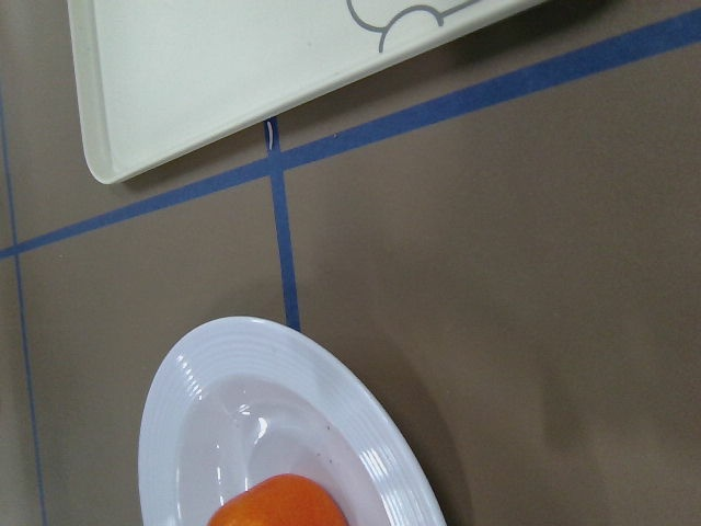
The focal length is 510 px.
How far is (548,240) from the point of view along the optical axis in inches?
7.29

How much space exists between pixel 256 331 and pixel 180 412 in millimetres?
91

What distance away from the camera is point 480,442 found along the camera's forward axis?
0.21m

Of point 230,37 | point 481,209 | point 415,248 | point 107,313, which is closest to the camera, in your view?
point 481,209

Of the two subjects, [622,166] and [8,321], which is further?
[8,321]

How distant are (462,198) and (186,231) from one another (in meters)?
0.20

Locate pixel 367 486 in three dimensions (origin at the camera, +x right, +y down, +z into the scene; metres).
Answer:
(0.007, 0.103, 0.233)

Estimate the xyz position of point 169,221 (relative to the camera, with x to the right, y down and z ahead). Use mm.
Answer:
(-122, -27, 340)

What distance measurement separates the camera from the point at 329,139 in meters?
0.25

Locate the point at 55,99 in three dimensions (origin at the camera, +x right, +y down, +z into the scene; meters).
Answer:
(-0.259, -0.142, 0.441)

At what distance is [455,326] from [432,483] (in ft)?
0.24

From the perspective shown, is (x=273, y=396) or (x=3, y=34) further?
(x=3, y=34)

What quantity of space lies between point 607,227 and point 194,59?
9.95 inches

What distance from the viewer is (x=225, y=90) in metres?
0.29

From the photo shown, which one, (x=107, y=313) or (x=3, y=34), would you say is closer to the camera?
(x=107, y=313)

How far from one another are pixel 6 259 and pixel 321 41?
480 mm

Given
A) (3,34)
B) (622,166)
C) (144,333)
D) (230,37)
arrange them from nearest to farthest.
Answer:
(622,166), (230,37), (144,333), (3,34)

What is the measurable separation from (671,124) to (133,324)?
1.171 feet

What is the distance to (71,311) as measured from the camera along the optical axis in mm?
447

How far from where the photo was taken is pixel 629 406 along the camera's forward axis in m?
0.17

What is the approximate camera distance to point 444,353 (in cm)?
21.5

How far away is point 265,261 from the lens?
28.2cm

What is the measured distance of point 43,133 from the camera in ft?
1.51
